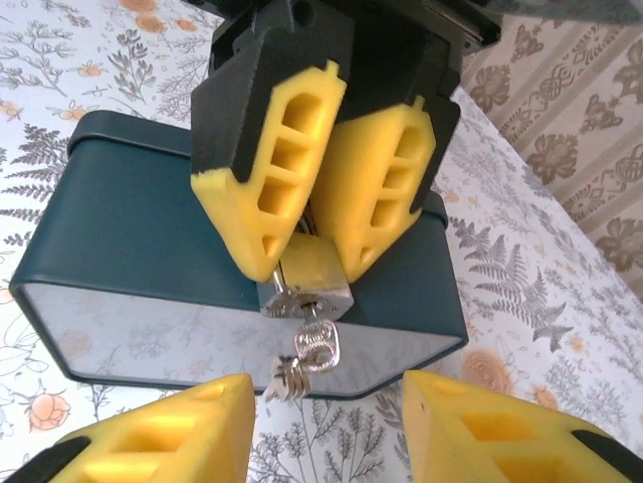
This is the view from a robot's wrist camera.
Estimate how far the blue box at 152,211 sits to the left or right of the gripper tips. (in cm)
left 6.2

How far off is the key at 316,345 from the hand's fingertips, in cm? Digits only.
2.8

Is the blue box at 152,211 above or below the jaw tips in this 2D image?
above

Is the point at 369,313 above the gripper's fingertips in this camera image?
yes

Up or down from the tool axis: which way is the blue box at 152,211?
up

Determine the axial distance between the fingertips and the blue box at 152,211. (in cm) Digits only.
6.1

